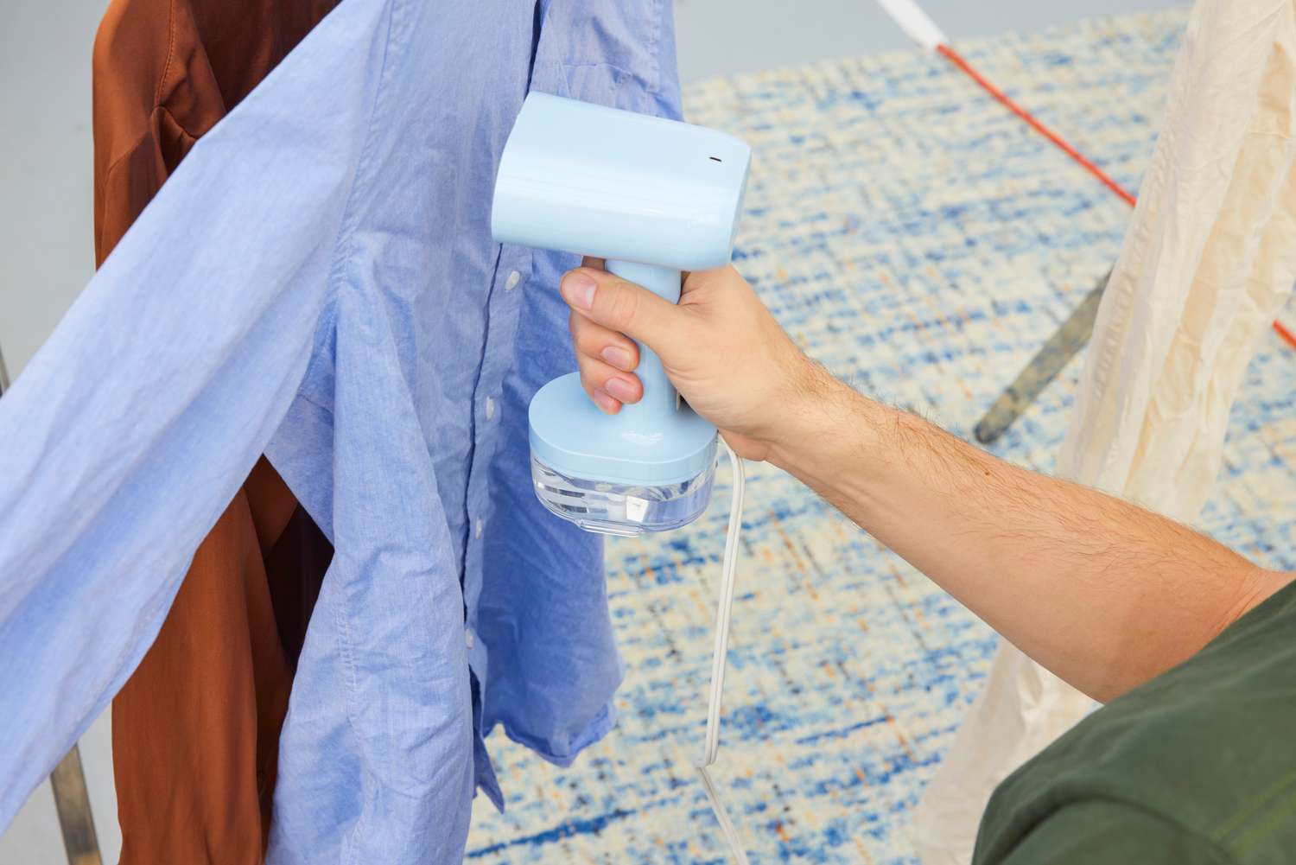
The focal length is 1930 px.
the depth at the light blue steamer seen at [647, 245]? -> 99.9 centimeters from the camera.
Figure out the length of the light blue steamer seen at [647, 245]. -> It comes to about 22.0 centimeters.
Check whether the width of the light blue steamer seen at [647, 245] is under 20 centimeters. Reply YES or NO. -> YES
